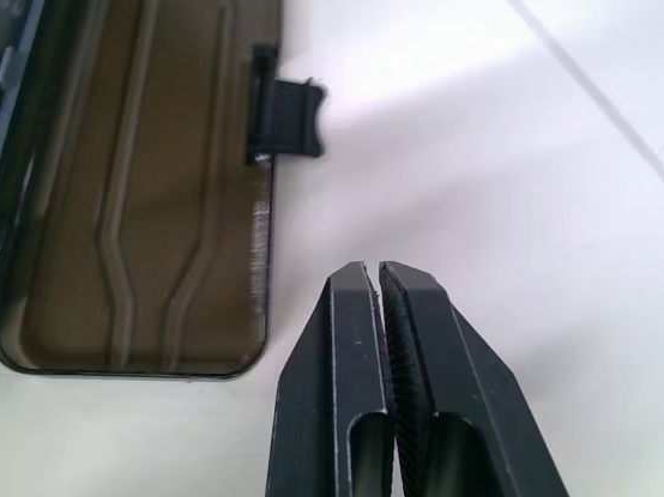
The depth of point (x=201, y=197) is 155 millimetres.
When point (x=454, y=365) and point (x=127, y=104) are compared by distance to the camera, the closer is point (x=454, y=365).
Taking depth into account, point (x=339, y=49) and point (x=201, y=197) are 94 millimetres apart.
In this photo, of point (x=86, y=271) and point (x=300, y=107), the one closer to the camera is point (x=86, y=271).
